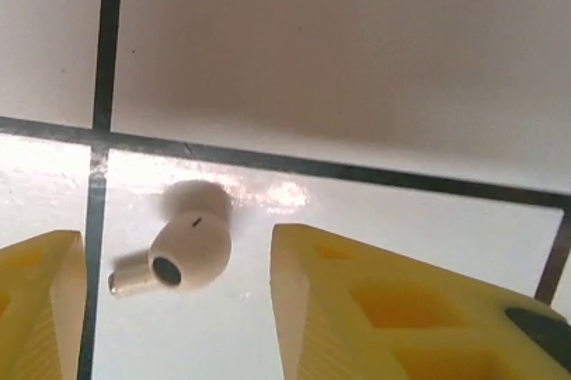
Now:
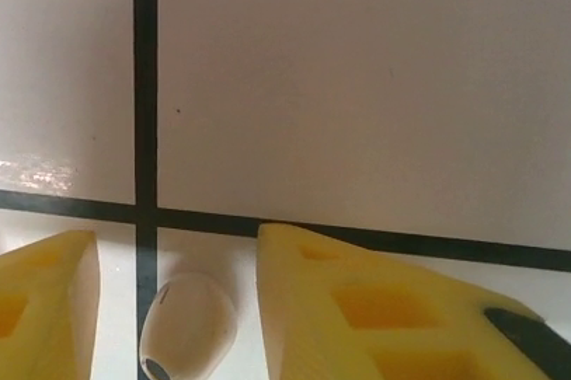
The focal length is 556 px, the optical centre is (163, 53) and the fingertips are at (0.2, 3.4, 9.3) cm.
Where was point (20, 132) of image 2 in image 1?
out of view
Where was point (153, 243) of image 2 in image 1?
[105, 162]
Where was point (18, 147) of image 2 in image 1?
out of view
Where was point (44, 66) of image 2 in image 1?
[24, 8]
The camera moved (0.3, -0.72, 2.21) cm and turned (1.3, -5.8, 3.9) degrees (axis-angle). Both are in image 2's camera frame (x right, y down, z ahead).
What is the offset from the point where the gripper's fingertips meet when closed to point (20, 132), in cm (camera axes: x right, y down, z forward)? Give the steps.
Same point in image 1: out of view, so can't triangulate
Depth by eye ≈ 9.9 cm
Right of the camera = (x − centre x) × depth / focal length = (20 − 163) × 9.9 / 556 = -2.5 cm
Down from the camera = (y − centre y) × depth / focal length = (132 − 53) × 9.9 / 556 = 1.4 cm
From the fingertips = (right, down, depth) − fingertips = (-2.5, 1.4, 9.9) − (0.2, 3.4, 9.3) = (-2.7, -2.0, 0.6) cm
Between the fingers? maybe
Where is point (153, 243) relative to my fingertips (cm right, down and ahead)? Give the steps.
Same point in image 1: (105, 162)
Lens distortion: small
With the camera's turn undone = (105, 162) rotated by (-1.3, 5.8, -3.9) degrees = (169, 176)
Shift in y = 176 − 243 = -67 px
Pixels from centre = 176 − 53 = 123 px
Depth = (focal length × move down − pixels from centre × move ahead) / shift = (556 × (-0.72) − 123 × 2.21) / (-67) = (-400.32 − 271.83) / (-67) = -672.15 / (-67) = 10.0 cm
Right of the camera = (x − centre x) × depth / focal length = (153 − 163) × 10.0 / 556 = -0.2 cm
Down from the camera = (y − centre y) × depth / focal length = (243 − 53) × 10.0 / 556 = 3.4 cm
From the fingertips = (right, down, depth) − fingertips = (-0.2, 3.4, 10.0) − (0.2, 3.4, 9.3) = (-0.4, 0.0, 0.7) cm
Between the fingers? maybe
